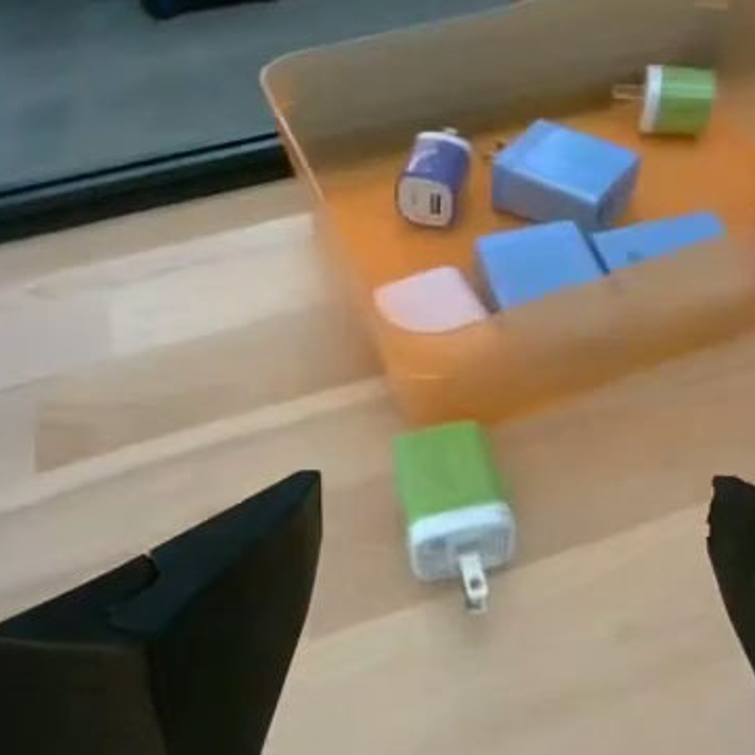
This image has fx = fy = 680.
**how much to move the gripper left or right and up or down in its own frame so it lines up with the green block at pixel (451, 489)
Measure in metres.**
left by 0.010 m, down by 0.045 m

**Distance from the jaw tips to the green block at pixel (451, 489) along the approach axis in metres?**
0.086 m

